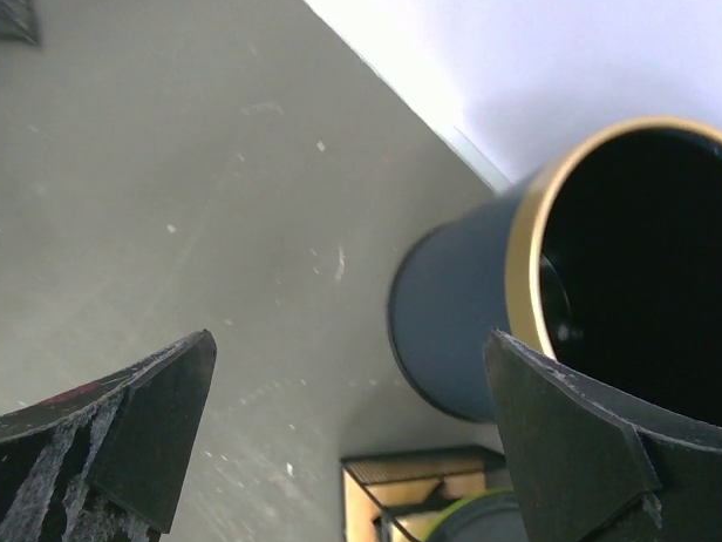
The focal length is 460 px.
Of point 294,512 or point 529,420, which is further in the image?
point 294,512

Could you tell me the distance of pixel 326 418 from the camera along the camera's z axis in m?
0.476

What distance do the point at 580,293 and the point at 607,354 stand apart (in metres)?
0.073

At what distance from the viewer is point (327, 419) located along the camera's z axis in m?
0.476

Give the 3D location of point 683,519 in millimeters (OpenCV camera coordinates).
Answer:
(43, 33, 61)

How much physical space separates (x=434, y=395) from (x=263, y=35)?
0.448m

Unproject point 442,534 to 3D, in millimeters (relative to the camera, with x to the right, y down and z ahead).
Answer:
(53, 173, 296)

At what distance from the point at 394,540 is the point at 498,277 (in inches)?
7.61

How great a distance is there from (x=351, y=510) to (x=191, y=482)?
0.521ft

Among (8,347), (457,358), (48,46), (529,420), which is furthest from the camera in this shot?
(48,46)

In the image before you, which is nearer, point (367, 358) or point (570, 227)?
point (570, 227)

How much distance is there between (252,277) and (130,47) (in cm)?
28.3

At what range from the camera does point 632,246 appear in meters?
0.411

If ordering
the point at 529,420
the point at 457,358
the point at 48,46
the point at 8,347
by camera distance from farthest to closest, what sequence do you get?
the point at 48,46
the point at 8,347
the point at 457,358
the point at 529,420

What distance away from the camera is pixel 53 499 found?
0.071m

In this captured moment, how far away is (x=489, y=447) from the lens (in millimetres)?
508

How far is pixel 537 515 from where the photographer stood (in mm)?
108

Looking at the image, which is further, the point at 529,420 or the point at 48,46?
the point at 48,46

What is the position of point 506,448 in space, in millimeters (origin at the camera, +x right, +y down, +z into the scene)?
(42, 51, 130)

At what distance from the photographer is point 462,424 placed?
1.661 feet

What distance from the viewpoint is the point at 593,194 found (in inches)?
15.46

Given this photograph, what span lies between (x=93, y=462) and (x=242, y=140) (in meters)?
0.468

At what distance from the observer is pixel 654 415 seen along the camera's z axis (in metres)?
0.083
